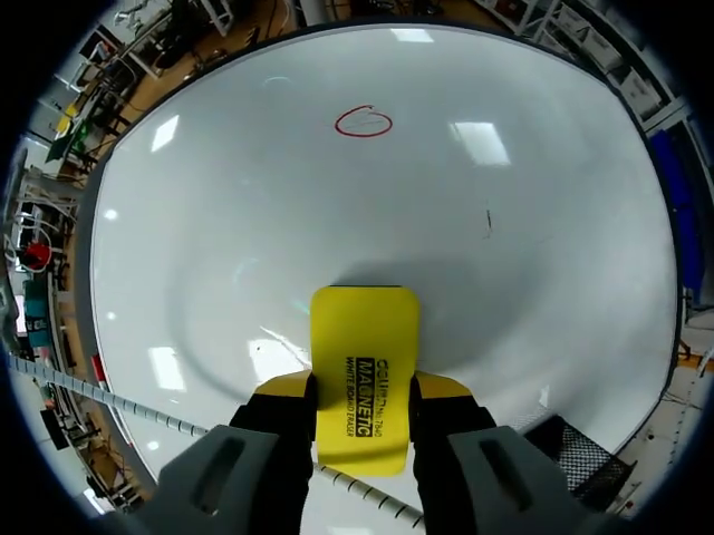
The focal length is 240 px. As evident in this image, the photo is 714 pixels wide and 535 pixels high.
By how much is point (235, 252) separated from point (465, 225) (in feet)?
0.47

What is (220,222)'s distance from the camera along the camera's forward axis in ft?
0.45

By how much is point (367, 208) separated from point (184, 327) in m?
0.15

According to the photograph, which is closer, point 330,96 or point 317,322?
point 317,322

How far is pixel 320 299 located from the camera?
0.10 metres

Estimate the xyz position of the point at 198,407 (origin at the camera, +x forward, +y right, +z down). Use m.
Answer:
(0.130, -0.132, 0.108)

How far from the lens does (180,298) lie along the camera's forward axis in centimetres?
13.6

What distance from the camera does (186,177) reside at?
5.61 inches

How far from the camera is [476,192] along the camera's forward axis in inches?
5.04

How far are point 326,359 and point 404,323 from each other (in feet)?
0.12

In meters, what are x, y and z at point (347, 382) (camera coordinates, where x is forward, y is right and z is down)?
(0.092, -0.006, 0.046)

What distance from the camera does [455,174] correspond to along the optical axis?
0.425ft

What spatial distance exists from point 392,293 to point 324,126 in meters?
0.12

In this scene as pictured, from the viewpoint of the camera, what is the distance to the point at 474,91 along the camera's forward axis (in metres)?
0.13

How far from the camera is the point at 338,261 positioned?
130 millimetres

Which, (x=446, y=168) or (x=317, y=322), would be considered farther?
(x=446, y=168)
